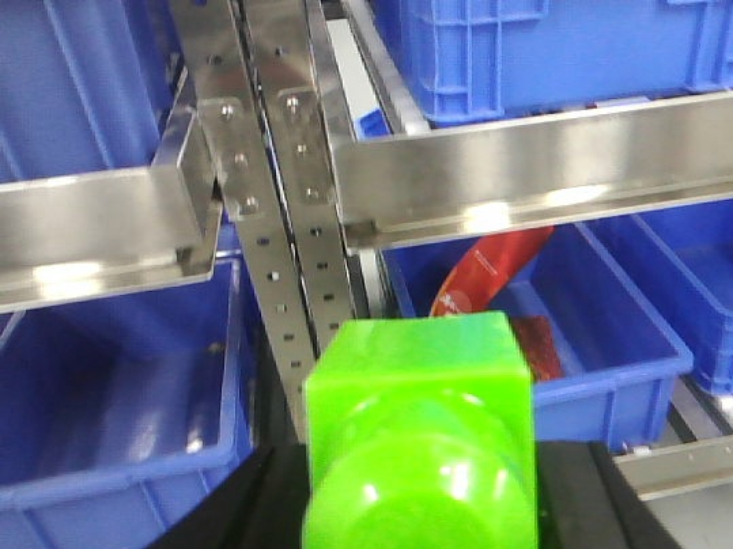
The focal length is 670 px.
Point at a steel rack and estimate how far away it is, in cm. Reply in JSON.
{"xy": [544, 169], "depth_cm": 61.6}
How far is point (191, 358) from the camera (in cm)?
131.6
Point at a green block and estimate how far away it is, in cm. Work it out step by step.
Pixel: (415, 409)
Edges: (309, 482), (536, 482)
Span in the image = 536 - 309 = 227 px
Physical span ≈ 3.1 cm
Depth = focal length * physical span / span in the image = 670 * 3.1 / 227 = 9.1 cm
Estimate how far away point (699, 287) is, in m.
1.197
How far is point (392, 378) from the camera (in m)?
0.096
